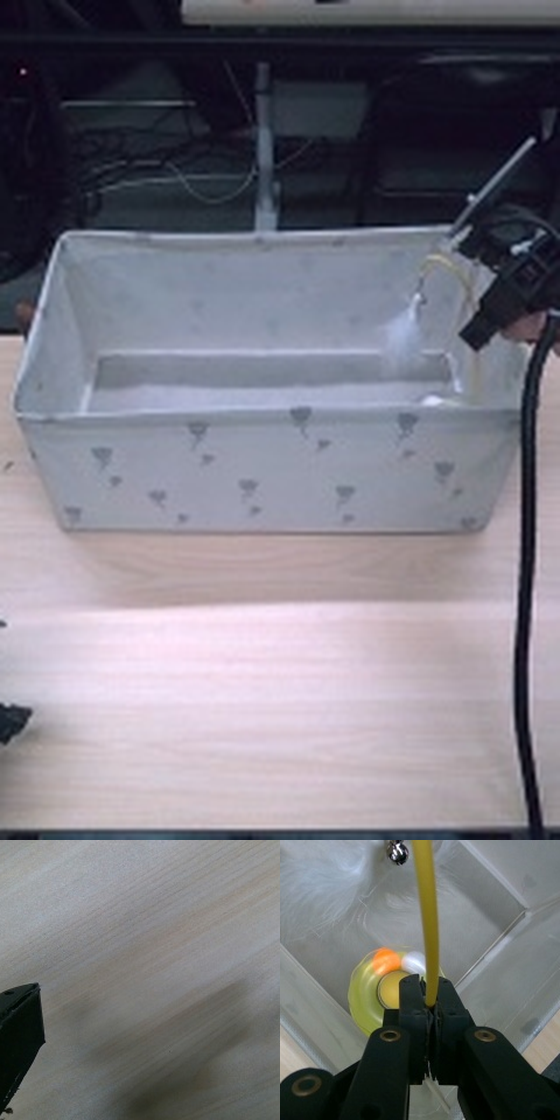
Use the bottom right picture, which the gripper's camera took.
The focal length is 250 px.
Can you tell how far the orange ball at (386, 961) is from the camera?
0.176 metres
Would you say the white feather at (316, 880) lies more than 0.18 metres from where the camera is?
yes
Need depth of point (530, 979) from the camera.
0.196 metres
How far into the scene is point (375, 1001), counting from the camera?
0.175 metres
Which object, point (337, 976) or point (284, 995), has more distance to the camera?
point (337, 976)
